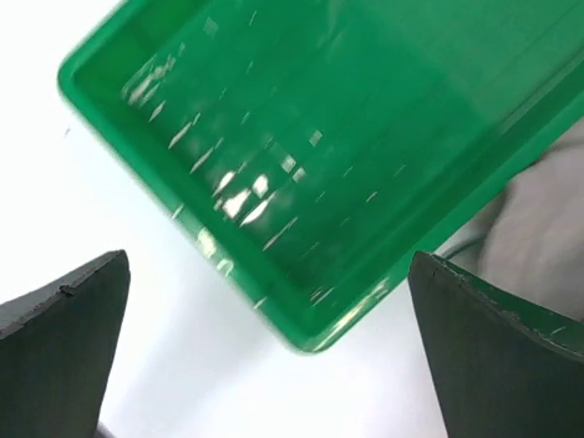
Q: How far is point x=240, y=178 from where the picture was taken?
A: about 361mm
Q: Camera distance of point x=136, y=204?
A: about 369mm
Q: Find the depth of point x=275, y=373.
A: about 373mm
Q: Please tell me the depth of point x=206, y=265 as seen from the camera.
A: about 370mm
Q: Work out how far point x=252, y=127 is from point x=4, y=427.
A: about 297mm
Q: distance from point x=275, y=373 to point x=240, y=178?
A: about 151mm
